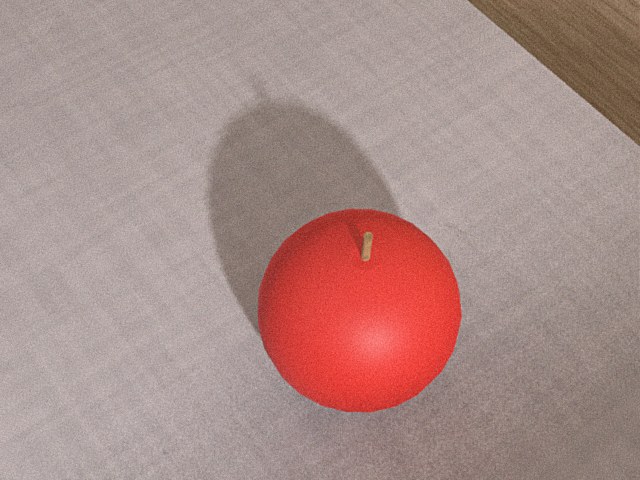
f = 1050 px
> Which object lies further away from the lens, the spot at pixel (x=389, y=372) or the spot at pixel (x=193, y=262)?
the spot at pixel (x=193, y=262)
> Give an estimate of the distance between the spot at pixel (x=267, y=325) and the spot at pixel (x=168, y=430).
approx. 1.9 in
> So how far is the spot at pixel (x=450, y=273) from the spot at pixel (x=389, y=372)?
approx. 1.4 in
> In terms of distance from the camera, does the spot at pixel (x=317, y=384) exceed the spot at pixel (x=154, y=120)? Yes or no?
no
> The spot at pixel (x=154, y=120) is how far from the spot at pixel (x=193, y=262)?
approx. 2.6 in
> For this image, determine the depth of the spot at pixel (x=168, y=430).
approx. 12.4 in
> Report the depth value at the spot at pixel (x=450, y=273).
approx. 11.8 in
